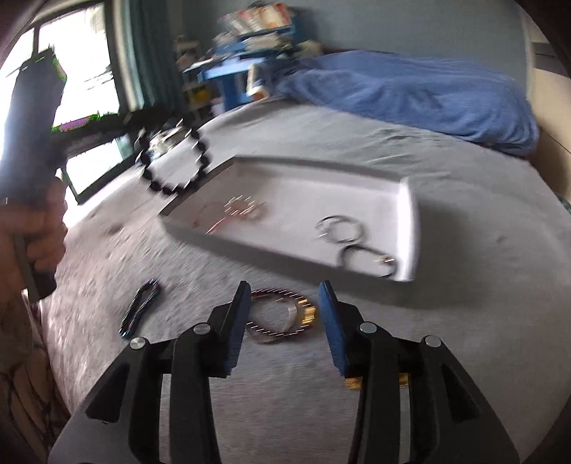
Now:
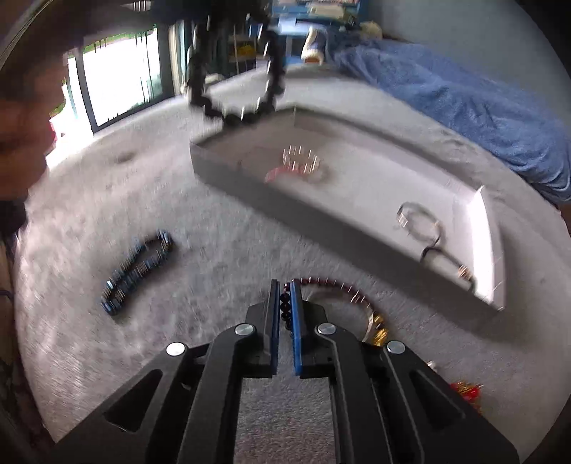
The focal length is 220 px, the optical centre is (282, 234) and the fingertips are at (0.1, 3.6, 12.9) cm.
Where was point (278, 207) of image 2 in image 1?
[223, 248]
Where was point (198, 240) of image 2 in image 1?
[176, 280]
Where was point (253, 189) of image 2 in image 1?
[206, 239]
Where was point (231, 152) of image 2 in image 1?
[188, 213]
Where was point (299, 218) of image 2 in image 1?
[234, 253]
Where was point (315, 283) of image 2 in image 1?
[253, 292]
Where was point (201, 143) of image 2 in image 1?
[164, 212]
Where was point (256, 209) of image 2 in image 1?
[212, 251]
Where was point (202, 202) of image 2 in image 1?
[176, 254]
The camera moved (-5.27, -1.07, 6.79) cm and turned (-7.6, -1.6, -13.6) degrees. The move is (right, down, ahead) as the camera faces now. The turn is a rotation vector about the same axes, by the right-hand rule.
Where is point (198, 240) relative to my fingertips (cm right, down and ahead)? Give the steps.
Same point in image 1: (176, 280)
Lens distortion: too large to triangulate
Depth ≈ 15.6 cm
Right of the camera ≈ -6.3 cm
Down from the camera ≈ 0.5 cm
Offset = (right, down, depth) - fingertips = (-6.3, 0.5, 15.6) - (0.1, 3.6, 12.9) = (-6.4, -3.1, 2.7) cm
Between the fingers? no
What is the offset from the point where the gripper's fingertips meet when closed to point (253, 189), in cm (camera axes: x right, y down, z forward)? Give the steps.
Same point in image 1: (206, 239)
Lens distortion: too large to triangulate
Depth ≈ 16.0 cm
Right of the camera = (x - centre x) · depth / focal length = (253 - 282) · 16.0 / 220 = -2.1 cm
Down from the camera = (y - centre y) · depth / focal length = (189 - 234) · 16.0 / 220 = -3.3 cm
Offset = (right, down, depth) - fingertips = (-2.1, -3.3, 16.0) - (0.1, 3.6, 12.9) = (-2.2, -6.9, 3.1) cm
Between the fingers? no
